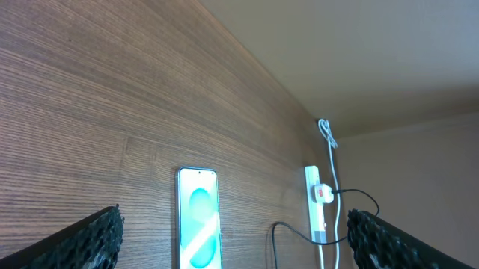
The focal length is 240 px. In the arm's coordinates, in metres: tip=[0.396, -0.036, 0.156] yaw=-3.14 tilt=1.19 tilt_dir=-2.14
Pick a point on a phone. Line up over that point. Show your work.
Phone: pixel (198, 243)
Spot straight below the gripper: (61, 231)
Gap right in the image ≈ 0.148 m
Gap up in the image ≈ -0.005 m
Image right, in the arm's axes = (cos(yaw), sin(yaw)) = (cos(-3.14), sin(-3.14)) = (-1.000, -0.002)
Image up, in the arm's axes = (-sin(yaw), cos(yaw)) = (0.002, -1.000)
Move = gap right × image right + gap up × image up = 0.148 × (-1.000, -0.002) + (-0.005) × (0.002, -1.000) = (-0.148, 0.005) m
Target = tip + move = (0.396, -0.036) + (-0.148, 0.005) = (0.248, -0.031) m
Length of the move = √((-0.148)² + 0.005²) = 0.148 m
Lined up already (within 0.02 m)? 0.148 ≥ 0.02, so no
